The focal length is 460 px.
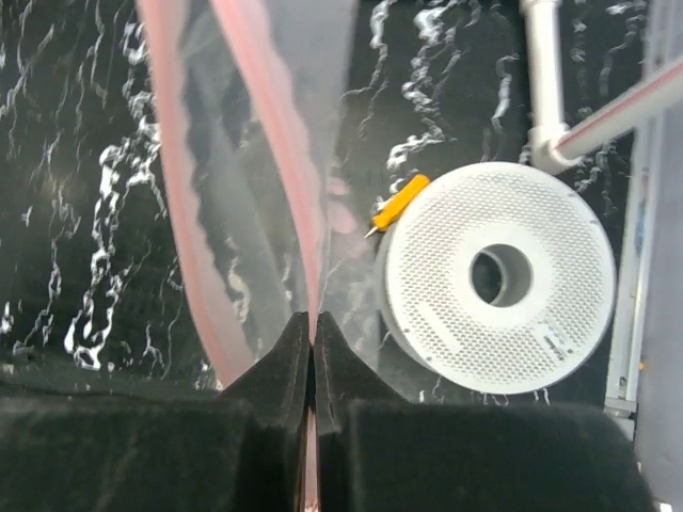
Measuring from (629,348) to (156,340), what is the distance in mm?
477

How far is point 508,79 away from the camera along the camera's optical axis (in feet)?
1.623

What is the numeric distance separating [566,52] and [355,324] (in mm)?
365

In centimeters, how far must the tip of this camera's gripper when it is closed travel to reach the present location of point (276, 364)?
5.1

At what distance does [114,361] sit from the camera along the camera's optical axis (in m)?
0.430

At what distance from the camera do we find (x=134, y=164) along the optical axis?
1.475ft

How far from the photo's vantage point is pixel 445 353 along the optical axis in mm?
391

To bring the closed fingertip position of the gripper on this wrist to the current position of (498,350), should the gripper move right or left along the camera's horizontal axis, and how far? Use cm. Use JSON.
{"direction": "right", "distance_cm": 14.2}

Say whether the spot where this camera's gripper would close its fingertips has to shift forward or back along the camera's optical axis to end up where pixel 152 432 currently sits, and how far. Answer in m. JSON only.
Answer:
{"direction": "back", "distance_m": 0.116}

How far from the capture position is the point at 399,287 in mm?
395

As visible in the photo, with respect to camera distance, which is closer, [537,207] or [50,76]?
[537,207]

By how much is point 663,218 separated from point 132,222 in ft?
1.828

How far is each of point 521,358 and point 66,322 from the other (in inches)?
16.46

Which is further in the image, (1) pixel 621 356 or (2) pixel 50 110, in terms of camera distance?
(1) pixel 621 356

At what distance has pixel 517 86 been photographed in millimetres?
495

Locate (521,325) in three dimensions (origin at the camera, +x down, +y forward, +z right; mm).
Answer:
(60, 402, 153)

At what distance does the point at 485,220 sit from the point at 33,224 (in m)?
0.426

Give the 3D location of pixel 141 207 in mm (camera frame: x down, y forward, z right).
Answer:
(-48, 446, -198)

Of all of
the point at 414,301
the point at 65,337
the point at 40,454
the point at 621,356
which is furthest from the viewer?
the point at 621,356

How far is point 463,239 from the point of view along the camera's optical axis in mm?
404

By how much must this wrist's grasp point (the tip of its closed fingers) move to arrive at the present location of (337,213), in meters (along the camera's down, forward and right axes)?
(-0.062, 0.315, 0.005)

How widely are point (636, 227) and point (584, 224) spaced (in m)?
0.128

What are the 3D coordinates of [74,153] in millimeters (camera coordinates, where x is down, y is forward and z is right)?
(-103, 445, -266)

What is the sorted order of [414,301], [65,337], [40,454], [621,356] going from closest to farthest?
1. [40,454]
2. [414,301]
3. [65,337]
4. [621,356]

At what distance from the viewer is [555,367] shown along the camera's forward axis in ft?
1.311

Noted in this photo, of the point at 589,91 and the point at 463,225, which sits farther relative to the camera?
the point at 589,91

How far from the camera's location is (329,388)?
85 mm
